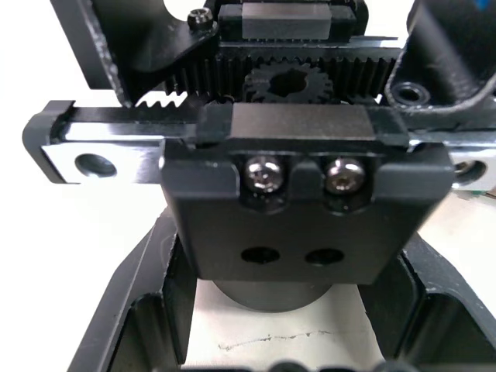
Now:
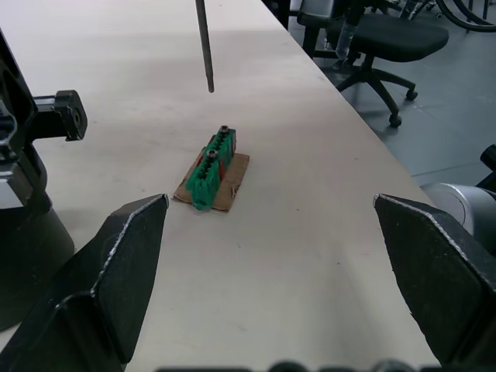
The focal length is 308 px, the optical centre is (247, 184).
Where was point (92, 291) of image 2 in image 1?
on the gripper
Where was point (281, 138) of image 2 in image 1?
out of view
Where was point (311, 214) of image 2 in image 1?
out of view
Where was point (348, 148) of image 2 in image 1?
out of view
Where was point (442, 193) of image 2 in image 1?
out of view
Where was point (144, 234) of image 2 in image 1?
on the gripper
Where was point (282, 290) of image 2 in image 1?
out of view
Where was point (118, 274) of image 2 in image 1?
on the gripper
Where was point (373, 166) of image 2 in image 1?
out of view
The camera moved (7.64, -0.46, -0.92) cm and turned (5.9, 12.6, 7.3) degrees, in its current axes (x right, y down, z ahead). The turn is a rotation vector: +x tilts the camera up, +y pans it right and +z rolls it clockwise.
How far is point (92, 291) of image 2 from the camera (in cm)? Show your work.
Same point in image 1: it moves with the camera, so can't triangulate
Estimated depth: about 5.6 cm
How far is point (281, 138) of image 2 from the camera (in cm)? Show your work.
Same point in image 1: out of view, so can't triangulate
Estimated depth: about 17.7 cm
